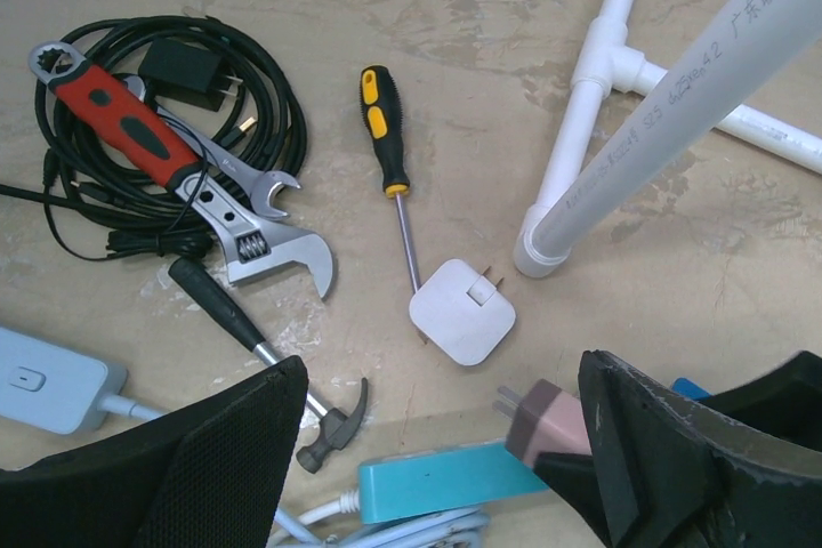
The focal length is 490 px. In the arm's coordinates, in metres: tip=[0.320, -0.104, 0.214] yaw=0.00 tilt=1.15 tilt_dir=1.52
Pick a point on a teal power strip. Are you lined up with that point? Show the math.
Teal power strip: pixel (460, 476)
Spot straight below the gripper: (424, 399)
Error right in the image ~ 0.021 m
Error up in the image ~ -0.046 m
Image right, in the arm's axes = (cos(yaw), sin(yaw)) = (cos(0.00), sin(0.00)) = (1.000, 0.000)
Image up, in the arm's axes = (-sin(yaw), cos(yaw)) = (0.000, 1.000)
Move = error right * image right + error up * image up = 0.021 * (1.000, 0.000) + (-0.046) * (0.000, 1.000) = (0.021, -0.046) m
Goal = tip + move = (0.320, -0.104) + (0.021, -0.046) = (0.341, -0.150) m
Distance to move = sqrt(0.021**2 + (-0.046)**2) = 0.051 m
Lined up (within 0.02 m)? 0.051 >= 0.02, so no
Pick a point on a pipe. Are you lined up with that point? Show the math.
Pipe: pixel (759, 33)
Spot straight below the gripper: (424, 399)
Error right in the image ~ 0.077 m
Error up in the image ~ 0.082 m
Image right, in the arm's axes = (cos(yaw), sin(yaw)) = (cos(0.00), sin(0.00)) = (1.000, 0.000)
Image up, in the arm's axes = (-sin(yaw), cos(yaw)) = (0.000, 1.000)
Move = error right * image right + error up * image up = 0.077 * (1.000, 0.000) + 0.082 * (0.000, 1.000) = (0.077, 0.082) m
Goal = tip + move = (0.320, -0.104) + (0.077, 0.082) = (0.397, -0.022) m
Distance to move = sqrt(0.077**2 + 0.082**2) = 0.112 m
Lined up (within 0.02 m)? 0.112 >= 0.02, so no
